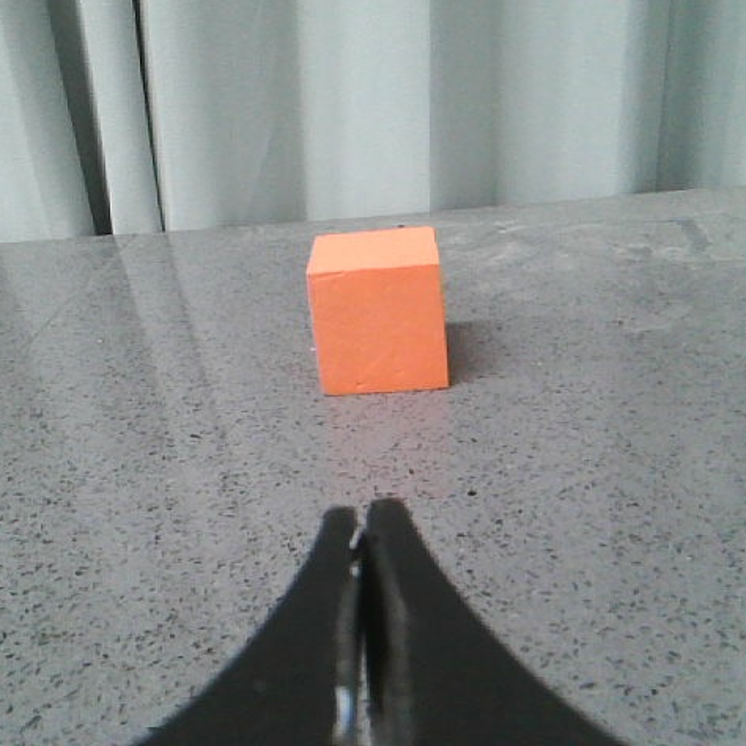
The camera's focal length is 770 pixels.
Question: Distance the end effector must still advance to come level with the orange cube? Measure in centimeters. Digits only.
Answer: 23.0

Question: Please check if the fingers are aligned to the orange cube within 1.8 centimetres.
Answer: no

